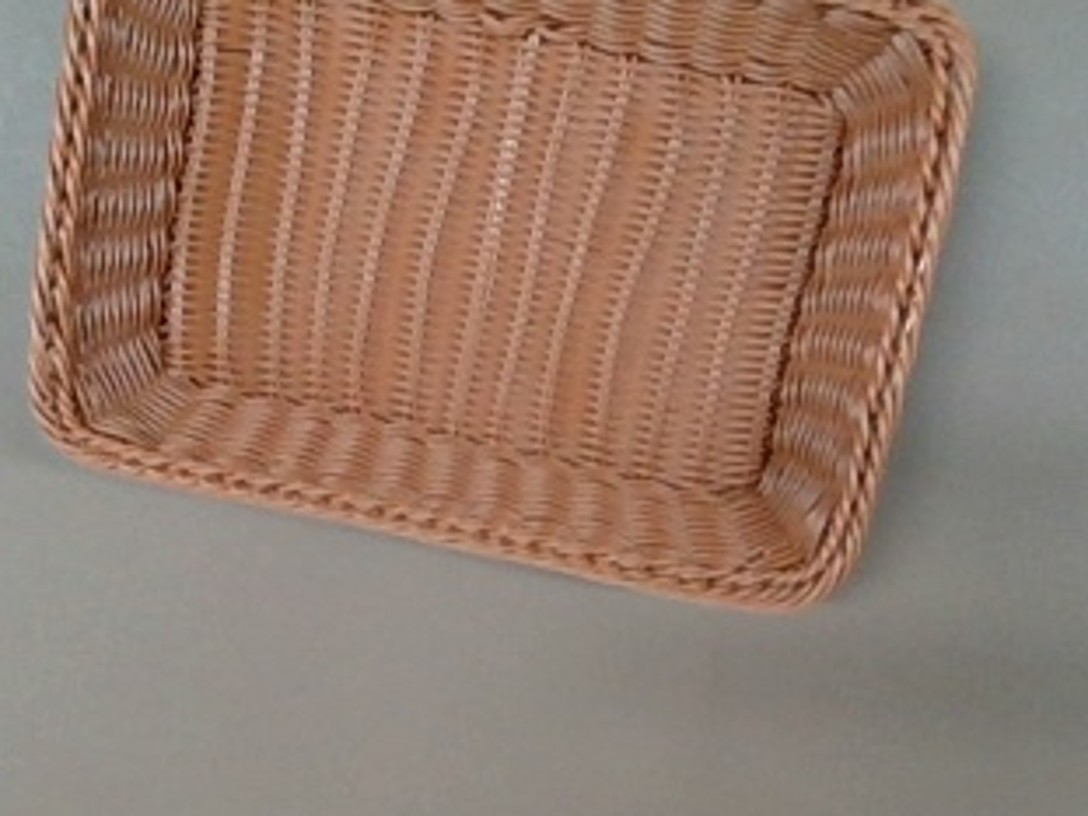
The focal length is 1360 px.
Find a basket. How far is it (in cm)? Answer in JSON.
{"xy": [491, 222], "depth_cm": 58.5}
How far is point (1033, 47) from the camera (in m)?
0.56
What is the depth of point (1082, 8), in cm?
56.1
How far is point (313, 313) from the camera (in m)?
0.60
